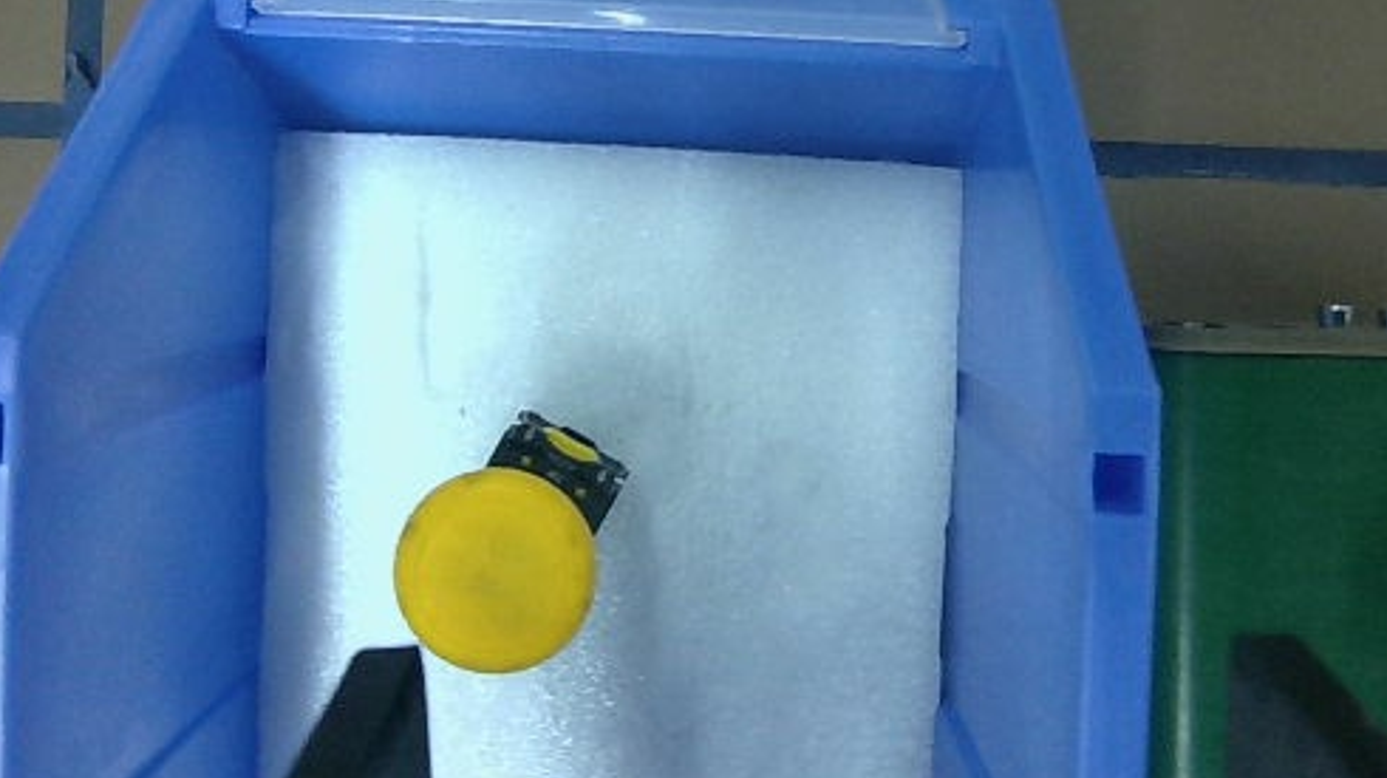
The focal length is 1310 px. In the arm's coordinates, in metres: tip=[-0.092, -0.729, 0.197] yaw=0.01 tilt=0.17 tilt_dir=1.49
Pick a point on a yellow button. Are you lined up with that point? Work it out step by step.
Yellow button: at (496, 553)
Going straight down, the gripper lands at: (763, 476)
Offset right in the picture ≈ -0.054 m
Offset up in the picture ≈ -0.002 m
Picture right, in the arm's axes = (cos(yaw), sin(yaw)) = (cos(0.01), sin(0.01)) = (1.000, 0.010)
Picture up, in the arm's axes = (-sin(yaw), cos(yaw)) = (-0.010, 1.000)
Move = offset right × picture right + offset up × picture up = -0.054 × (1.000, 0.010) + (-0.002) × (-0.010, 1.000) = (-0.054, -0.003) m
New position = tip + move = (-0.092, -0.729) + (-0.054, -0.003) = (-0.146, -0.732) m
Distance to move = √((-0.054)² + (-0.003)²) = 0.054 m
Lined up (within 0.02 m)? 0.054 ≥ 0.02, so no
